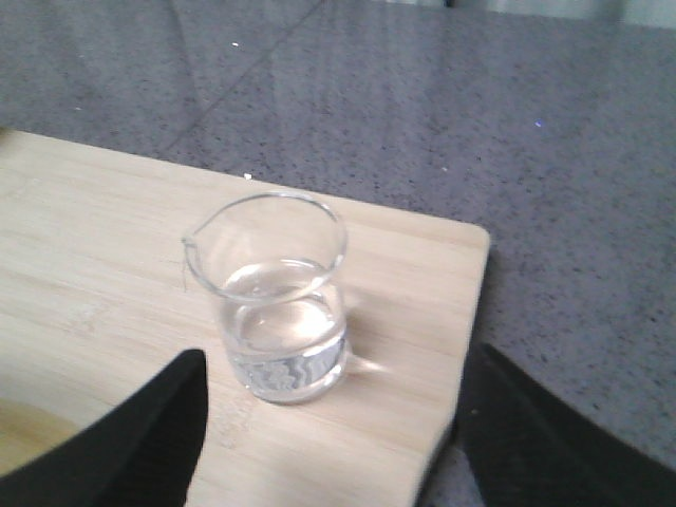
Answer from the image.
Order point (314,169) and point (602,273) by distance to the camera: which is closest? point (602,273)
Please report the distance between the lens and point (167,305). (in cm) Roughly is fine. approx. 21 centimetres
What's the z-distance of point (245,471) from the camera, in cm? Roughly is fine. approx. 16 centimetres
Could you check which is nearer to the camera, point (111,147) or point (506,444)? point (506,444)
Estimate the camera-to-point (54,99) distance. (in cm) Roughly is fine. approx. 39 centimetres
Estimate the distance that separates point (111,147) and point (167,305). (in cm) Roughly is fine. approx. 17 centimetres
